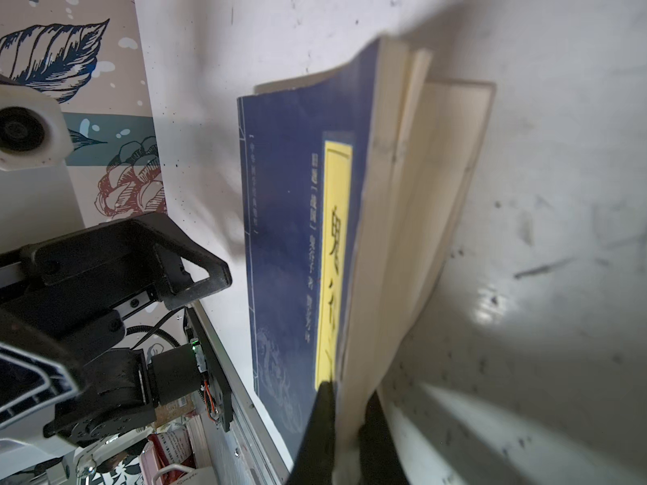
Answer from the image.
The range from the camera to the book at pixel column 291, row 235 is 0.118 metres.
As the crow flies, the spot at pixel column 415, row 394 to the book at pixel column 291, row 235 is 0.073 metres.
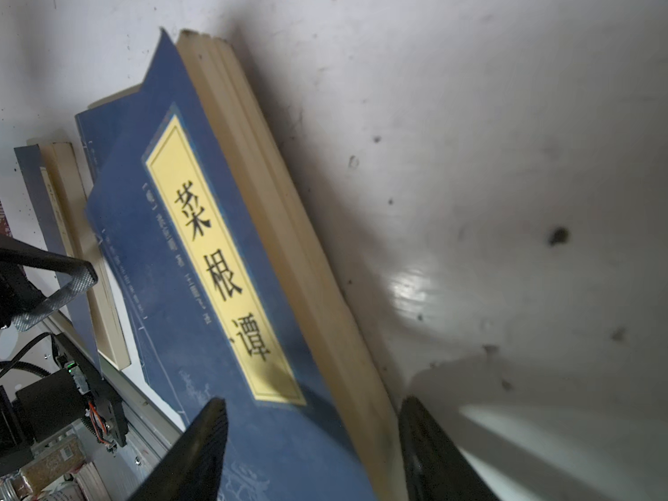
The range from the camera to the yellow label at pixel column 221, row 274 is 0.098 metres.
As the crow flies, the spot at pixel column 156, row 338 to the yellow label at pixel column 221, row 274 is 0.098 metres.
